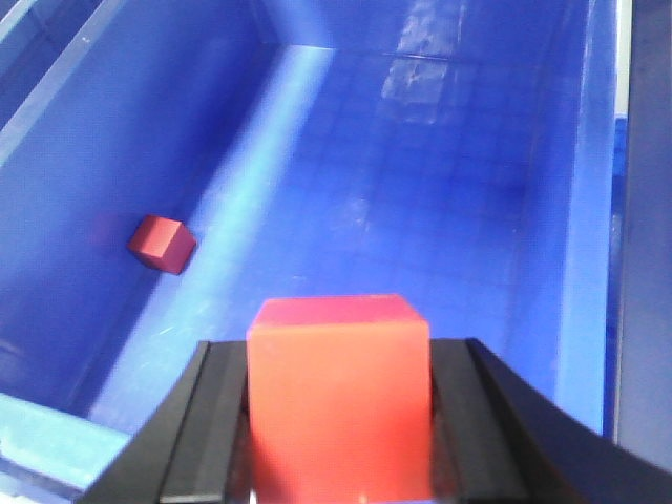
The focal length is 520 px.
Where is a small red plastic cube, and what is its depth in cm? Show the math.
Location: (162, 242)
Endpoints: (137, 230), (189, 256)
Apparent size = sqrt((189 - 137)**2 + (256 - 230)**2) = 58 px
Physical size ~ 4.7 cm
Distance = focal length * physical size / apparent size = 520 * 4.7 / 58 = 42.1 cm
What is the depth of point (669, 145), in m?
0.387
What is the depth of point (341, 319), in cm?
9.8
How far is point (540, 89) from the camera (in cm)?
48.3
